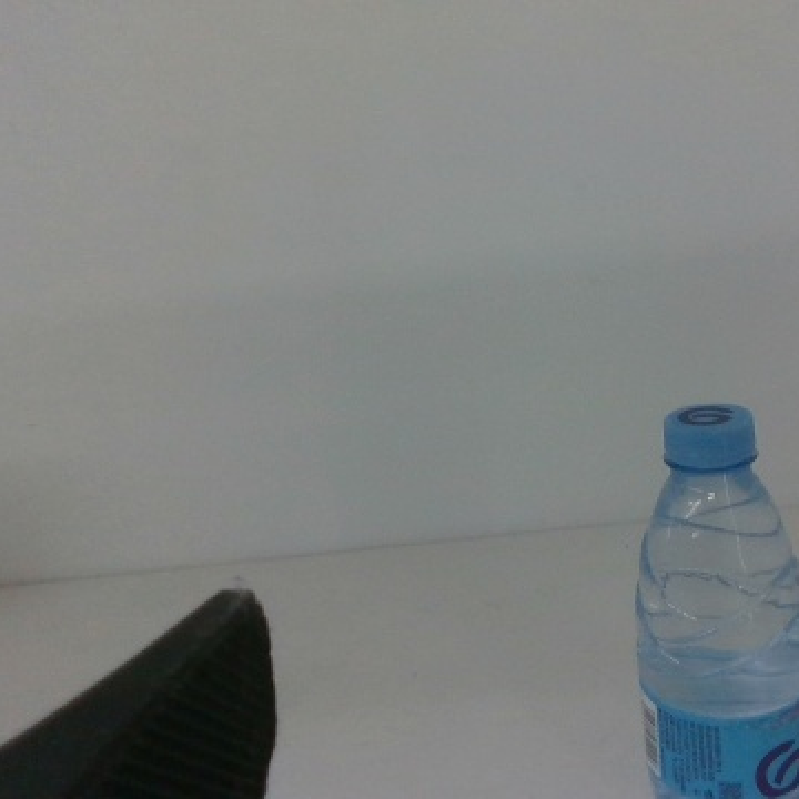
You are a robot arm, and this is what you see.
| axial distance tip to the bottle | 0.20 m |
| the bottle offset from gripper (L/R) | Right: 0.06 m |
